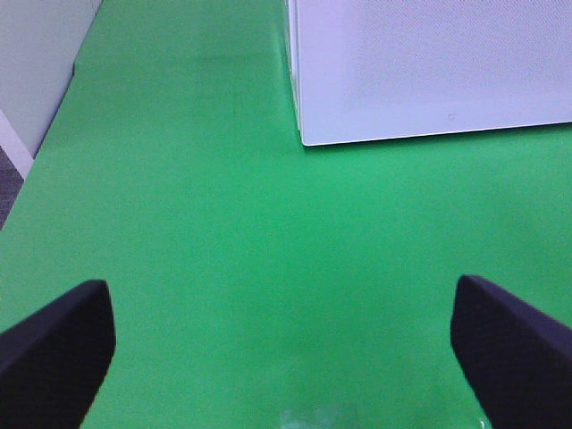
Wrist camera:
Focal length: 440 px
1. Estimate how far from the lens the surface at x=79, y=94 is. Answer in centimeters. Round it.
67 centimetres.
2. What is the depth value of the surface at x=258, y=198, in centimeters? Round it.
Around 51 centimetres.
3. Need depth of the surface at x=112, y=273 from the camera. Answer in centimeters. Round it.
45 centimetres from the camera.
